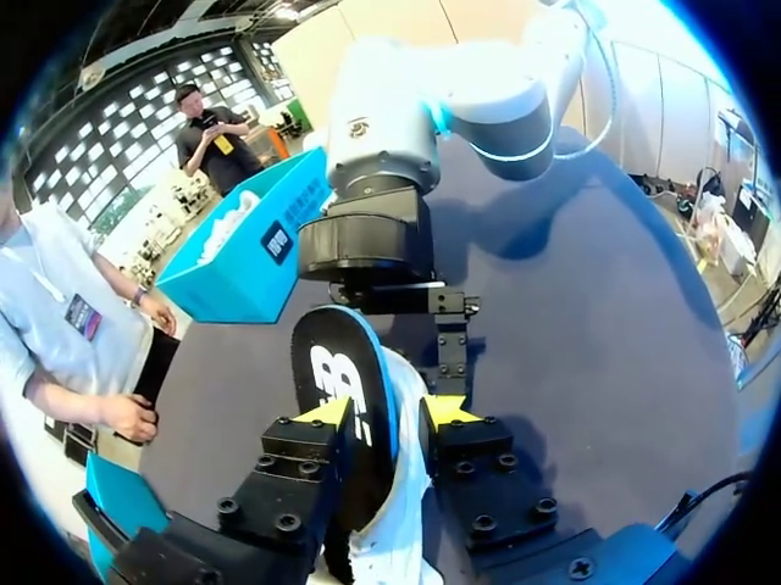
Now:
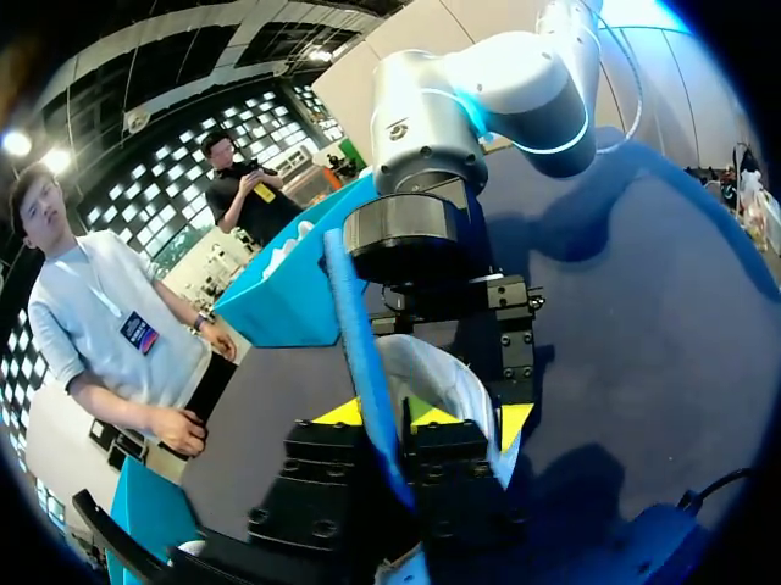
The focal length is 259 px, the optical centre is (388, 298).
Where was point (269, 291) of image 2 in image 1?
[215, 273]
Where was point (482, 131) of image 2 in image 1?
[441, 127]
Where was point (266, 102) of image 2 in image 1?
[222, 58]
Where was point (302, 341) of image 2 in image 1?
[244, 318]
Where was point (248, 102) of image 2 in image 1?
[203, 57]
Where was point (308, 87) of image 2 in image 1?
[267, 44]
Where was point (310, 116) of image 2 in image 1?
[263, 74]
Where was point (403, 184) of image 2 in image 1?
[355, 183]
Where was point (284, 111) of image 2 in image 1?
[238, 67]
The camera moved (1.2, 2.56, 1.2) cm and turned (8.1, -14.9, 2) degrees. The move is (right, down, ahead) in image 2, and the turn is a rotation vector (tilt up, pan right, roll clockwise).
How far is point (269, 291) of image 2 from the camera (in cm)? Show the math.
In image 1: (215, 273)
Lens distortion: too large to triangulate
Depth ≈ 32.1 cm
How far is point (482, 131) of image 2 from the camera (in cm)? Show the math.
In image 1: (441, 127)
Lens distortion: too large to triangulate
Depth ≈ 20.8 cm
